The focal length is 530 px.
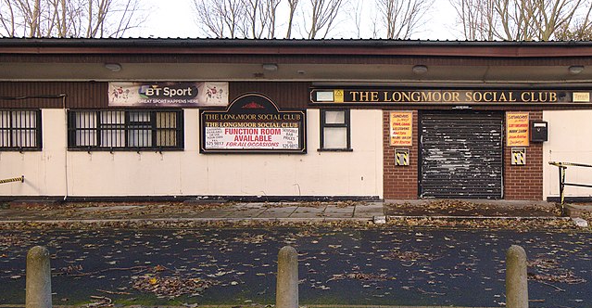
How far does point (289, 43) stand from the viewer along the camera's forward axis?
13.2 m

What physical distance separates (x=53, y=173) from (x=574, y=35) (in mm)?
25724

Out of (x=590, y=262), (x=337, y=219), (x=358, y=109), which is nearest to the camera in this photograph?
(x=590, y=262)

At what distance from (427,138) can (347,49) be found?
3.40 metres

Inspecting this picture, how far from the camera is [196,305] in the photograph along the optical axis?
19.8ft

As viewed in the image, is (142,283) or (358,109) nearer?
(142,283)

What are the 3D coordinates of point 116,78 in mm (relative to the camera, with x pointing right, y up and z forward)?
(-4839, 2049, 14709)

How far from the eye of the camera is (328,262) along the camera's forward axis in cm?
802

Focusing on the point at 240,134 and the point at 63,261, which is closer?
the point at 63,261

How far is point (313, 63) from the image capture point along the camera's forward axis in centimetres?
1351

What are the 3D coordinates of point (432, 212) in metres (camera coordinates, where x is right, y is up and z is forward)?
(3.24, -1.40, 12.30)

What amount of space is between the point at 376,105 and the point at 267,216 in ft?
14.7

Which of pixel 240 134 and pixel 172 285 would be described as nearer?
pixel 172 285

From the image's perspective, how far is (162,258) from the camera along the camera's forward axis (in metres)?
8.58

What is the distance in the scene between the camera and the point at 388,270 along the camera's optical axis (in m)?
7.39

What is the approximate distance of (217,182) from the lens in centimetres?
1472

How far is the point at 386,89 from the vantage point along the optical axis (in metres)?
14.2

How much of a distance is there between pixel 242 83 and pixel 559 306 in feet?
34.8

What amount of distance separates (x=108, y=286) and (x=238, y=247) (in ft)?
9.02

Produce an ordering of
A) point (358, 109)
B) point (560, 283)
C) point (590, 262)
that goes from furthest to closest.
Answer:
1. point (358, 109)
2. point (590, 262)
3. point (560, 283)

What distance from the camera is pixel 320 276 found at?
7.15 metres

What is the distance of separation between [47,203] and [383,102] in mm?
9571

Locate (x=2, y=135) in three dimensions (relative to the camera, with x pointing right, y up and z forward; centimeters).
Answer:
(-803, 50, 1518)
